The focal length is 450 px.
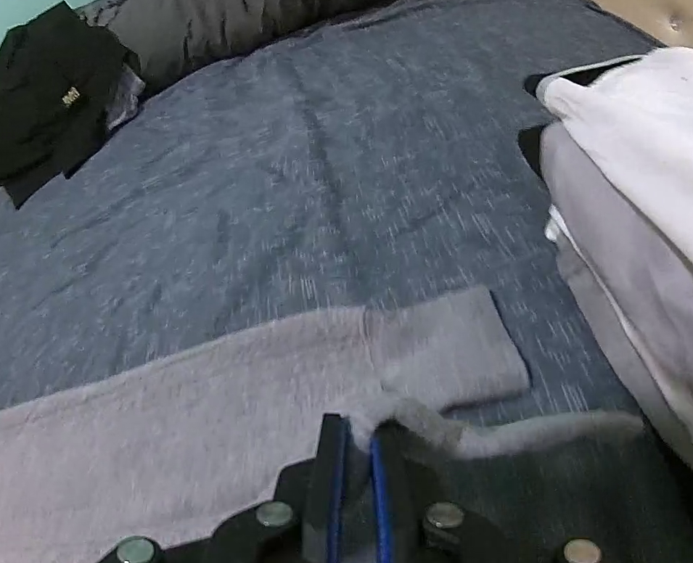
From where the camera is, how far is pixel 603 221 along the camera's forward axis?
191mm

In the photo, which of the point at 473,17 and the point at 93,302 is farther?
the point at 473,17

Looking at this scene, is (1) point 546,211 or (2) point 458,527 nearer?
(2) point 458,527

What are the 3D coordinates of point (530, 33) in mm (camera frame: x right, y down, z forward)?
(224, -311, 452)

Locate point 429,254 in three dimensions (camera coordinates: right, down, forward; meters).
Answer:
(0.061, -0.020, 0.322)

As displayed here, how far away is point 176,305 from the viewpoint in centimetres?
36.4

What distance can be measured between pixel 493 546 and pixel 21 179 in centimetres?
84.9

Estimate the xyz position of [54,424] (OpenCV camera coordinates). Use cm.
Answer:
(-25.0, 11.7, 30.4)

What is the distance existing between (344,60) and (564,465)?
1.713ft

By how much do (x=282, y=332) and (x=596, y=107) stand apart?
9.27 inches

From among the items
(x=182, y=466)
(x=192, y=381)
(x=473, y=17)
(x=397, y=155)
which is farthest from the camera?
(x=473, y=17)

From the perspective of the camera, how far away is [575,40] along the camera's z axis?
0.423 m

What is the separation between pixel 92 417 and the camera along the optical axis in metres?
0.299

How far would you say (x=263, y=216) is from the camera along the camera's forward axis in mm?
397

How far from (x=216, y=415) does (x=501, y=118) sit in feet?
1.160

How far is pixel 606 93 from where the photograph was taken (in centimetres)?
19.6

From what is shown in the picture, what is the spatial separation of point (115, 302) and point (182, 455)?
19.9 centimetres

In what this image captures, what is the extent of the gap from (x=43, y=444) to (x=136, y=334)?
133 mm

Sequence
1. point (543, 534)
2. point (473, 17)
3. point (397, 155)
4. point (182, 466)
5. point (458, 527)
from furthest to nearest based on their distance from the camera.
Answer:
1. point (473, 17)
2. point (397, 155)
3. point (182, 466)
4. point (543, 534)
5. point (458, 527)

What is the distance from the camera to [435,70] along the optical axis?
462 mm

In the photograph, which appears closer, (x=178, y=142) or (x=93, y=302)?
(x=93, y=302)

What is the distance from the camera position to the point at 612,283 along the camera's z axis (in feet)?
0.615

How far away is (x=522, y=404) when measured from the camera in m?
0.232
